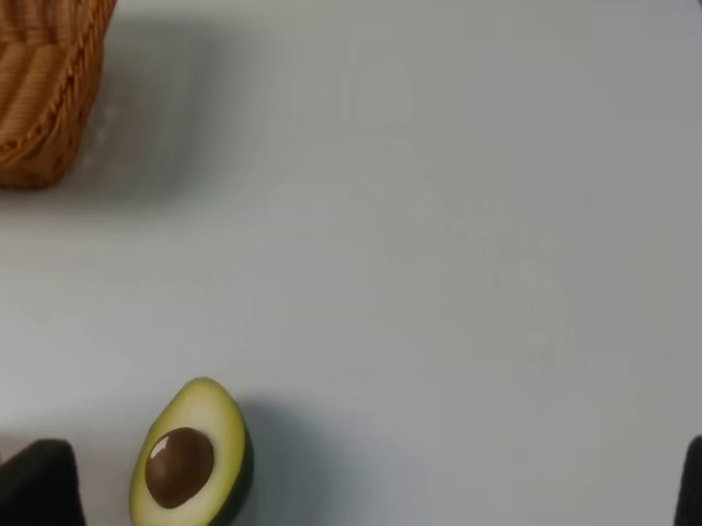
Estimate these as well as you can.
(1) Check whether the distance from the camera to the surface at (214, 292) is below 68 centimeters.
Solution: Yes.
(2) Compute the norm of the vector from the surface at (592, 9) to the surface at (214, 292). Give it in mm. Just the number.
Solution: 370
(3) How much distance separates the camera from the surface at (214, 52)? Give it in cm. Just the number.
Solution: 59
